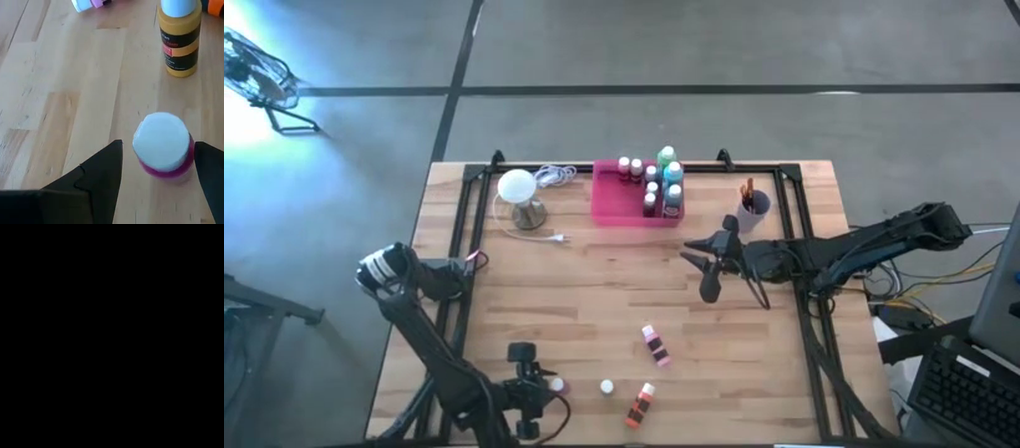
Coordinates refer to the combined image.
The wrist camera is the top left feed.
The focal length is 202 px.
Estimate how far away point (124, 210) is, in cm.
17.8
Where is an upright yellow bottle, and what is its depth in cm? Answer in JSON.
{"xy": [179, 38], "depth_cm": 16.2}
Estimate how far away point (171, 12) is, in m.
0.14
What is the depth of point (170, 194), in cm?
17.6
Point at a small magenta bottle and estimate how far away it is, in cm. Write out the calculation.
Position in the image: (163, 149)
Edge pixels: (137, 158), (189, 133)
Size in the image = sqrt((189 - 137)^2 + (158 - 133)^2) = 58 px
Actual size ≈ 2.7 cm
Distance = focal length * actual size / size in the image = 202 * 2.7 / 58 = 9.4 cm
